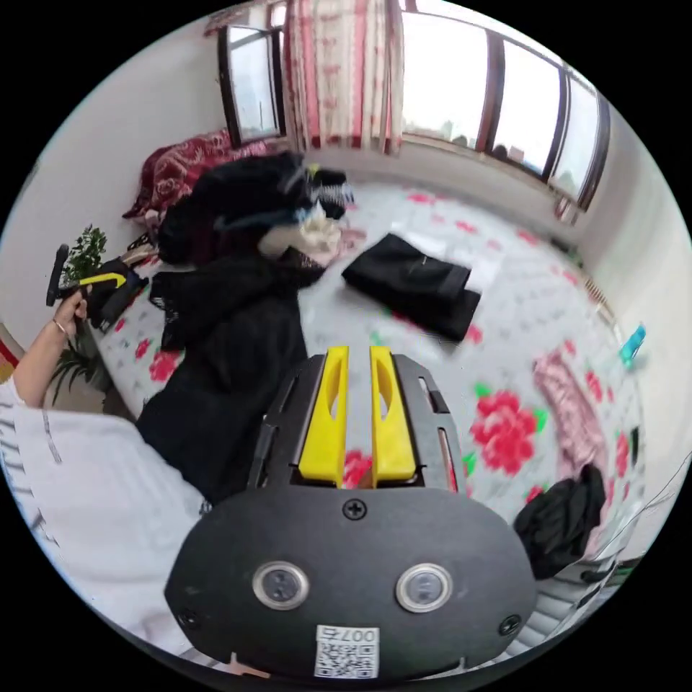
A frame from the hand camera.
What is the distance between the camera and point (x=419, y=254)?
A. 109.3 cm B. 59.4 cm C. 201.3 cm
B
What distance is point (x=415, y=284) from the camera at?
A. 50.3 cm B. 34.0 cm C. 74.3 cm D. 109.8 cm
A
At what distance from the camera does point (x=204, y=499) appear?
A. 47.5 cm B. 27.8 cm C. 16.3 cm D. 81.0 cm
B
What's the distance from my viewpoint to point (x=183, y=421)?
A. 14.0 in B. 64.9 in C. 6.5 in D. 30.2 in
A
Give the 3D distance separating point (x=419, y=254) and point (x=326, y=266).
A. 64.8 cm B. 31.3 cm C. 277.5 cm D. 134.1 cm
B
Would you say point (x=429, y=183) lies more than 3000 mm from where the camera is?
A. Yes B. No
B
